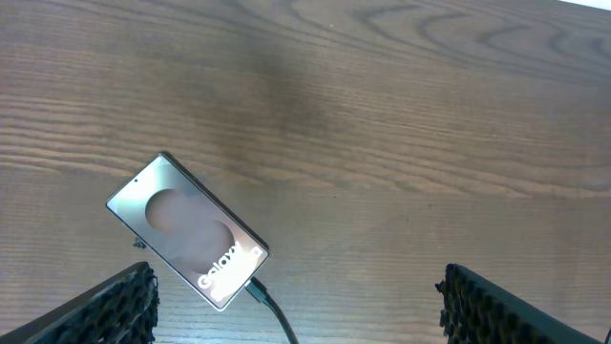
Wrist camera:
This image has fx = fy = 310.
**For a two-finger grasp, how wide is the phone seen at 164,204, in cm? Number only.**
8.2

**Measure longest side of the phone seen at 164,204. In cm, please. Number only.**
16.4

